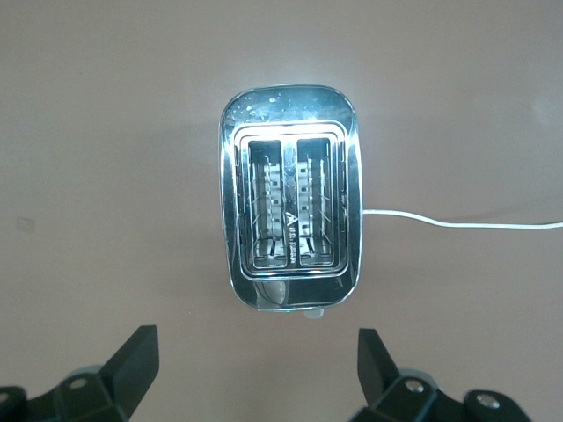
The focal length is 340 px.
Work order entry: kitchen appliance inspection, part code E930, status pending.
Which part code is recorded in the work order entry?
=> Part code E930.
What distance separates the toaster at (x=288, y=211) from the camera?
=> Approximately 14.7 inches.
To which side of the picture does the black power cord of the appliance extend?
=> The cord is white rather than black, and it extends to the right.
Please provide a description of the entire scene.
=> A shiny metallic toaster with two empty slots stands on a plain, light brownish surface and is viewed from above. A white cord extends from it toward the right edge of the picture. Two dark gripper fingers are visible in the lower corners.
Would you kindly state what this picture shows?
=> The picture shows an overhead view of a two-slot metallic toaster on a plain surface, with a gripper's dark fingers at the lower edge.
